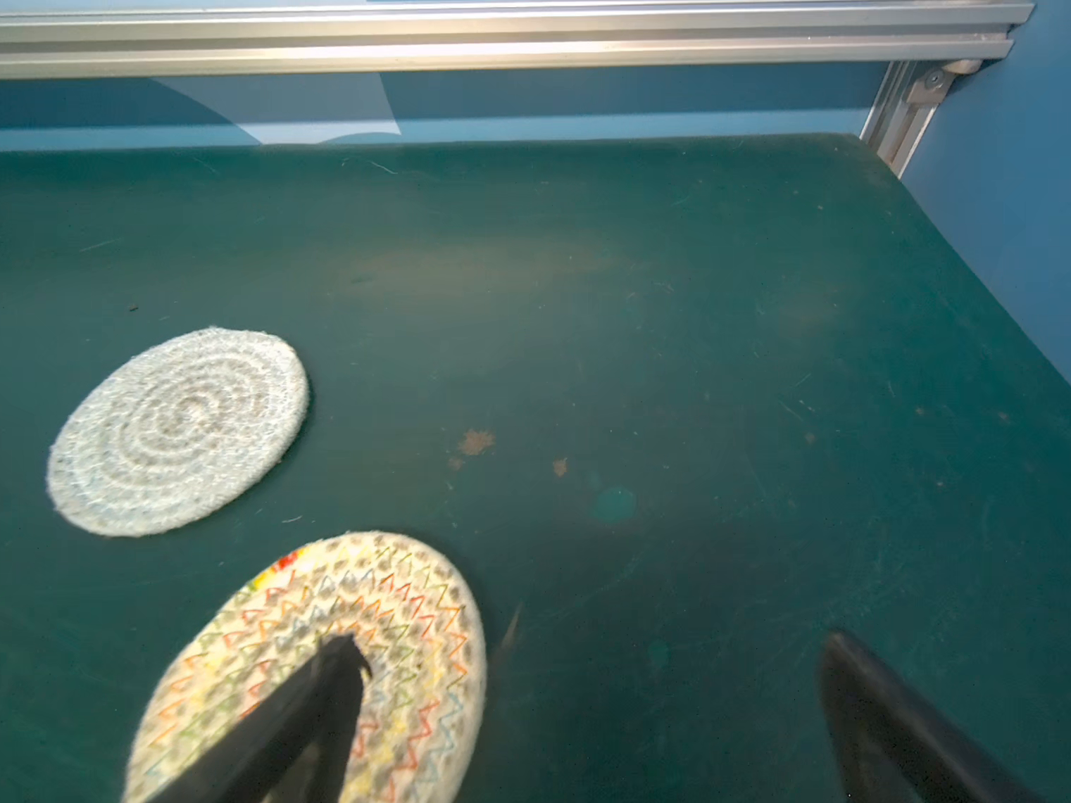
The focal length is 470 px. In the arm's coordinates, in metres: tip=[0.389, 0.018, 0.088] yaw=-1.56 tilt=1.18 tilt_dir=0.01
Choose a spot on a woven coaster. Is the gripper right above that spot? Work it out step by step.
Woven coaster: at (192, 416)
Spot straight below the gripper: (571, 724)
Gap right in the image: about -0.176 m
Gap up in the image: about 0.114 m
Image right, in the arm's axes = (cos(yaw), sin(yaw)) = (cos(-1.56), sin(-1.56)) = (0.011, -1.000)
Image up, in the arm's axes = (-sin(yaw), cos(yaw)) = (1.000, 0.011)
Move = gap right * image right + gap up * image up = -0.176 * (0.011, -1.000) + 0.114 * (1.000, 0.011) = (0.112, 0.177) m
Goal = tip + move = (0.389, 0.018) + (0.112, 0.177) = (0.501, 0.195) m
Distance to move = sqrt(0.112^2 + 0.177^2) = 0.209 m
Lined up (within 0.02 m)? 0.209 >= 0.02, so no
